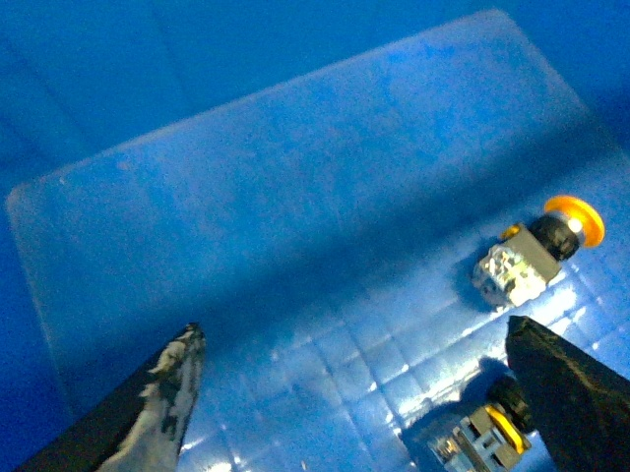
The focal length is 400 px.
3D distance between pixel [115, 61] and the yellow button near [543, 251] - 25.4 cm
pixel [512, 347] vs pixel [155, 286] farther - pixel [155, 286]
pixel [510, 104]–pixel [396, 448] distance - 25.1 cm
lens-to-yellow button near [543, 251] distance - 22.7 cm
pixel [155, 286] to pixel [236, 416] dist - 8.8 cm
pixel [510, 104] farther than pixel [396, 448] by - 8.3 cm
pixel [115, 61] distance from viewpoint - 20.3 cm
